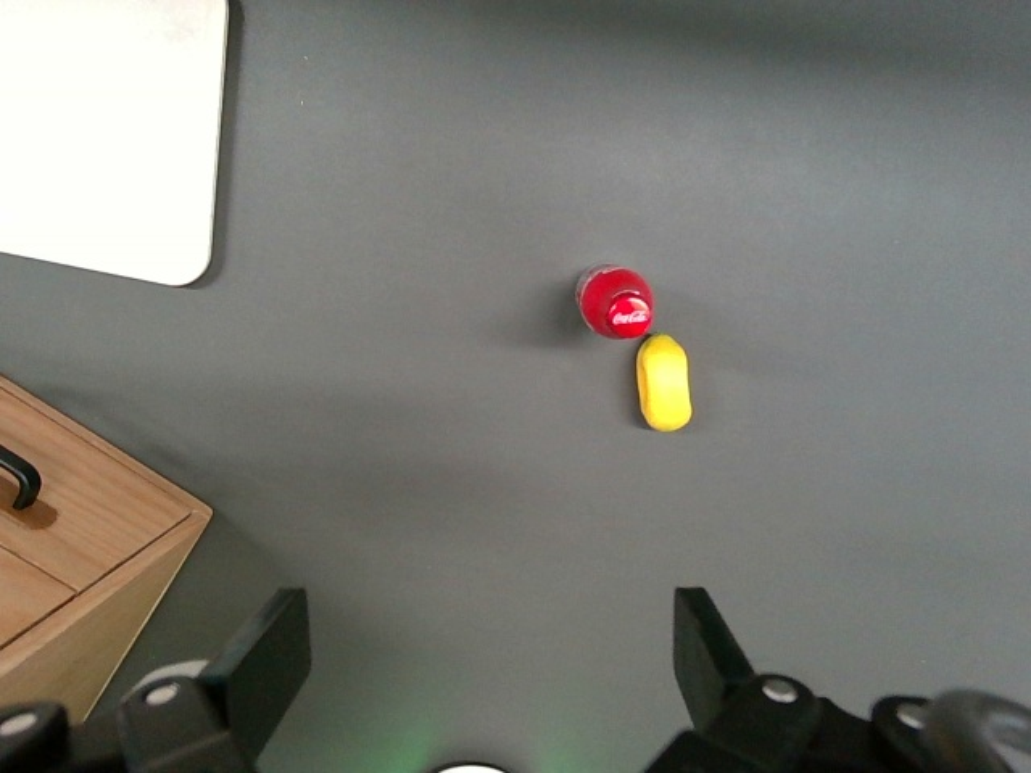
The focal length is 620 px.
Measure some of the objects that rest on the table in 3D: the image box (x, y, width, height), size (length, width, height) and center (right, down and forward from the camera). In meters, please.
1. red Coca-Cola bottle: [575, 264, 79, 74]; [0.045, 0.039, 0.178]; [0.068, -0.069, 0.461] m

